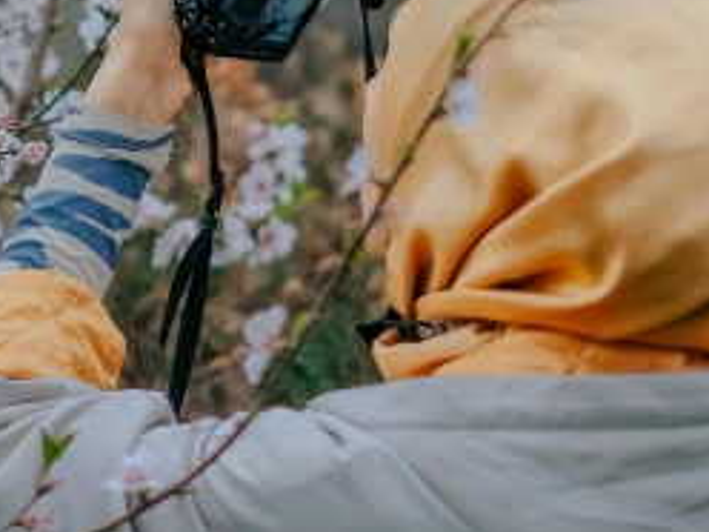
Question: Give the 3D distance separating the yellow hood at (604, 167) and the striped sleeve at (87, 195). (Unit: centimetres)
Answer: 28.1 cm

Question: Is the yellow hood at (604, 167) out past 60 cm from the camera?
Answer: Yes

Question: is the striped sleeve at (87, 195) closer than 80 cm to the camera
Answer: No

Question: Work out how far the jacket hood at (676, 516) is from the camera's viewpoint. (Unit: centimetres)
Answer: 101.2 cm

Question: Find out if the point at (18, 461) is farther than 200 cm from the camera
Answer: No

Question: From this vantage point, how far off is the point at (430, 496), in centimetres?
Answer: 101.3 cm

